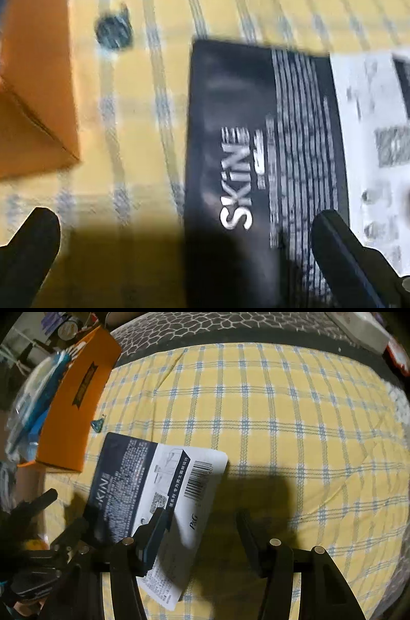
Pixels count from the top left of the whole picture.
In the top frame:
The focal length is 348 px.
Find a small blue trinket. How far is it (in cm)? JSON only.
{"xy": [112, 29], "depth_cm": 19.3}
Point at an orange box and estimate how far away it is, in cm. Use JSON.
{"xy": [42, 71], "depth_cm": 13.3}
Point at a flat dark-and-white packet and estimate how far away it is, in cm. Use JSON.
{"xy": [271, 184], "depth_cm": 16.2}
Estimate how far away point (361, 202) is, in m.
0.16
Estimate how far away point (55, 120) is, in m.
0.14
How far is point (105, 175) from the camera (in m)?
0.17
